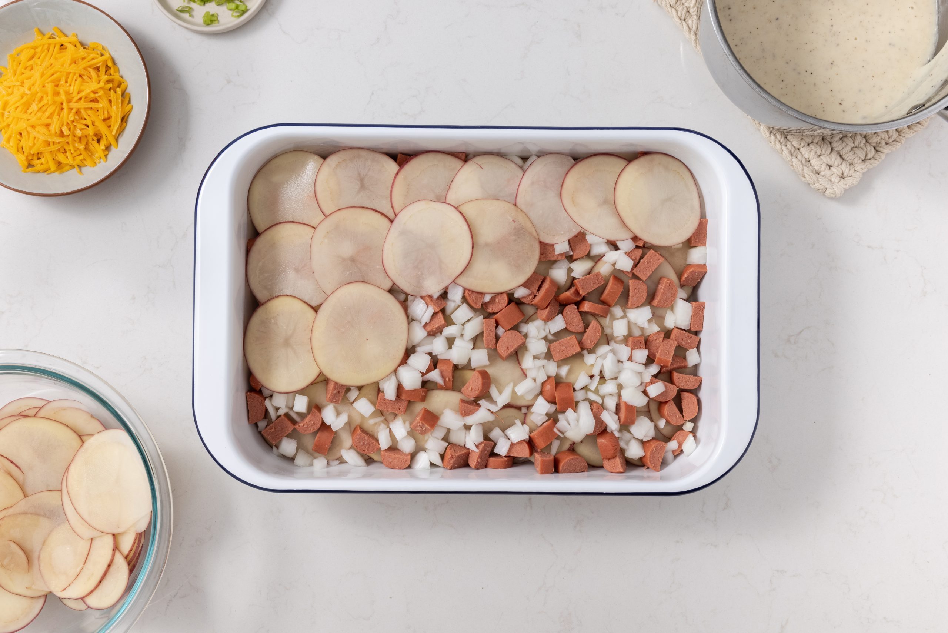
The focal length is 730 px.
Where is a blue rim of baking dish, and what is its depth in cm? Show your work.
Pixel: (489, 128)
Edges: (195, 275), (759, 327)
Size in pixels = √((759 - 195)² + (327 - 275)²) = 566 px
Real size ≈ 34.8 cm
Depth = focal length · real size / size in pixels = 730 · 34.8 / 566 = 44.9 cm
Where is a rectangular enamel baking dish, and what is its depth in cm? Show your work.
Pixel: (576, 142)
Edges: (196, 305), (757, 310)
Size in pixels = √((757 - 196)² + (310 - 305)²) = 561 px
Real size ≈ 34.4 cm
Depth = focal length · real size / size in pixels = 730 · 34.4 / 561 = 44.8 cm
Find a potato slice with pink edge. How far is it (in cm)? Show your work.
Pixel: (109, 482)
Edges: (103, 431), (115, 533)
Size in pixels = √((115 - 103)² + (533 - 431)²) = 103 px
Real size ≈ 6.5 cm
Depth = focal length · real size / size in pixels = 730 · 6.5 / 103 = 46.1 cm
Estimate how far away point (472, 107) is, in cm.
51.3
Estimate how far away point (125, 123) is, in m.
0.496
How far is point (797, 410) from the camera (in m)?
0.515
